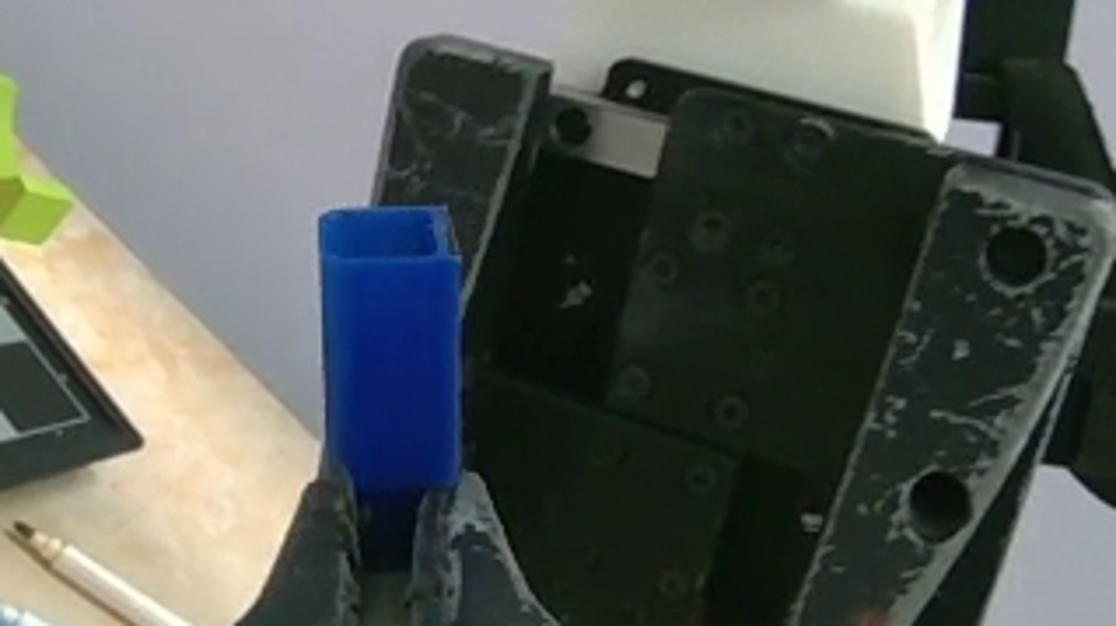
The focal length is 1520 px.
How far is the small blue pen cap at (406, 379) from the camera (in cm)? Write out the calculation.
Physical size ≈ 1.2 cm
Endpoints: (323, 379), (460, 379)
Size in pixels = 460 − 323 = 137 px
Distance = focal length × physical size / size in pixels = 1520 × 1.2 / 137 = 13.3 cm
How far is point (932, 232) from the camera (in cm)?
19.4
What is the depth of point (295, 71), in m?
0.674
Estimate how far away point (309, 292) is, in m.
0.694
